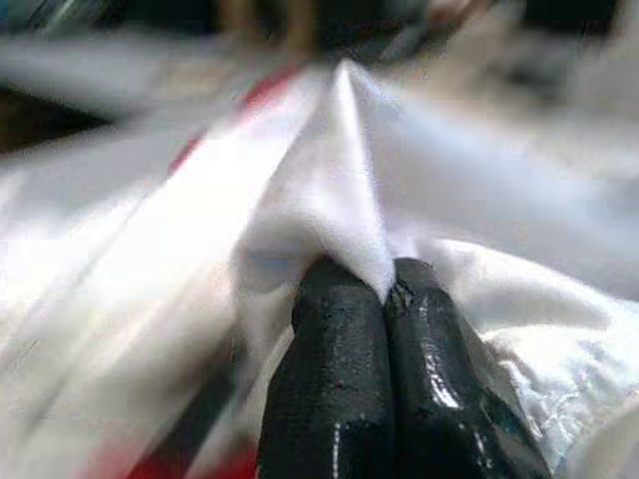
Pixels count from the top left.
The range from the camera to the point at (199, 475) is 18.3 centimeters.
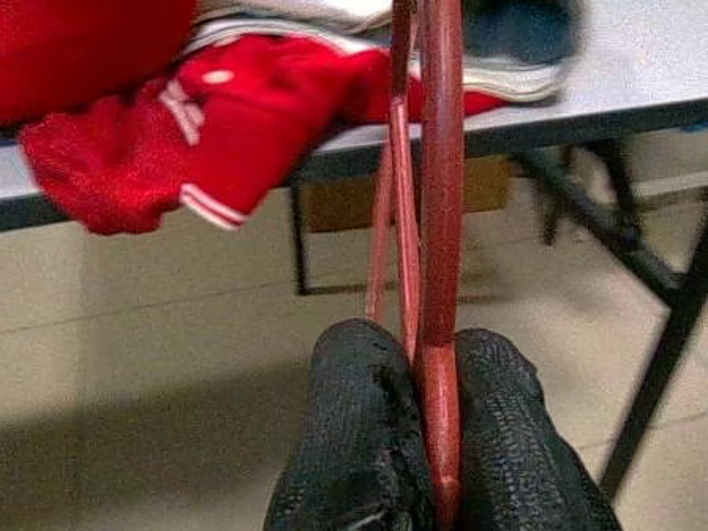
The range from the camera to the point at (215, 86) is 27.6 centimeters.
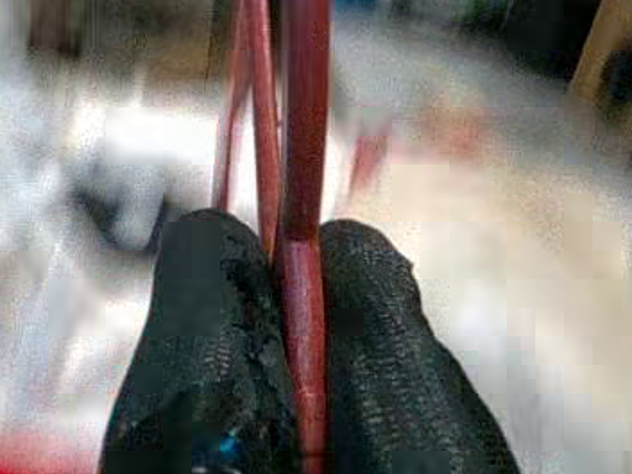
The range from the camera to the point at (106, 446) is 6.1 centimeters.
